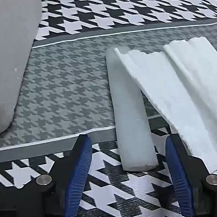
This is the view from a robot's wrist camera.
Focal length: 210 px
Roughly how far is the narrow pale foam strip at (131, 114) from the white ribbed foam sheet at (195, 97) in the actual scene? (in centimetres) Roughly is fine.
5 centimetres
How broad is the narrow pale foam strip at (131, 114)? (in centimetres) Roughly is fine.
2 centimetres
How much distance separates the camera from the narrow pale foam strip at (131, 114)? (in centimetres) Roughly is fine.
15 centimetres
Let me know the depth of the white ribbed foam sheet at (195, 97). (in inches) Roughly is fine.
6 inches
